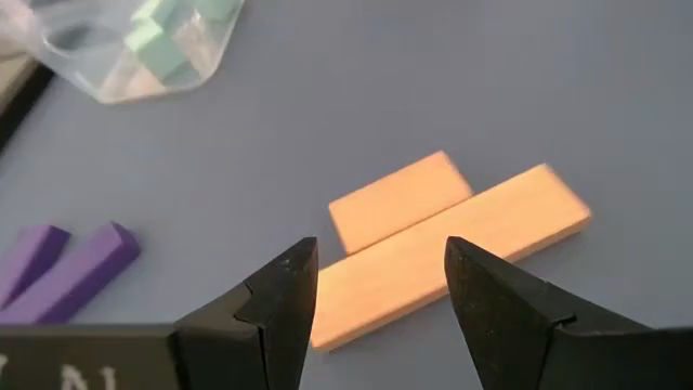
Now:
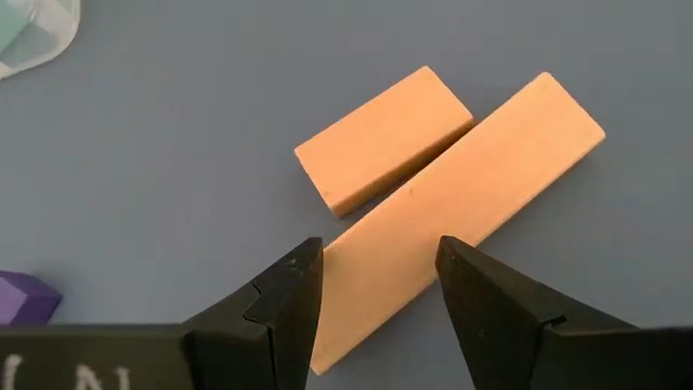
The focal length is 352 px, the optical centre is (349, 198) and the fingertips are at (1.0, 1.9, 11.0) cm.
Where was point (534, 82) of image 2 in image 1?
[532, 170]
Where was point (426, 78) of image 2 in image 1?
[439, 159]
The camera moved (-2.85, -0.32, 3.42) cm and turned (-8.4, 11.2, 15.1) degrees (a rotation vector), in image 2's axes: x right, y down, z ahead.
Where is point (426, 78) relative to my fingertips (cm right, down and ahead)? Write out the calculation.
Same point in image 1: (439, 159)
Lens distortion: small
Without the rotation = (439, 159) rotated by (8.4, -11.2, -15.1) degrees = (351, 94)
Disparity in x = 351 − 426 = -75 px
Pixels from centre = 351 − 349 = 2 px
Depth = (focal length × move right − pixels from centre × move ahead) ÷ disparity = (352 × (-2.85) − 2 × 3.42) ÷ (-75) = (-1003.2 − 6.84) ÷ (-75) = -1010.04 ÷ (-75) = 13.5 cm
Right of the camera = (x − centre x) × depth ÷ focal length = (426 − 349) × 13.5 ÷ 352 = 3.0 cm
Down from the camera = (y − centre y) × depth ÷ focal length = (78 − 198) × 13.5 ÷ 352 = -4.6 cm
Offset = (right, down, depth) − fingertips = (3.0, -4.6, 13.5) − (1.0, 1.9, 11.0) = (2.0, -6.5, 2.5) cm
Would closing now pinch that exact spot? no
